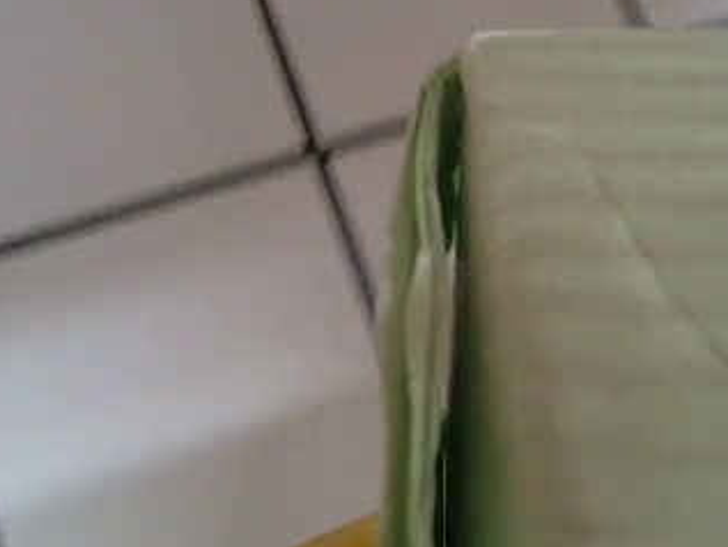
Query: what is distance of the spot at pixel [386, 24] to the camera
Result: 9.7 inches
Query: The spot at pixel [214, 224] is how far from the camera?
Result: 9.1 inches
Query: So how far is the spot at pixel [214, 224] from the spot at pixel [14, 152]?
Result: 2.1 inches
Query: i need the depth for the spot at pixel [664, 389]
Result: 2.5 inches
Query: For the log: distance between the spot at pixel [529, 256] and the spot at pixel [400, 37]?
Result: 7.4 inches
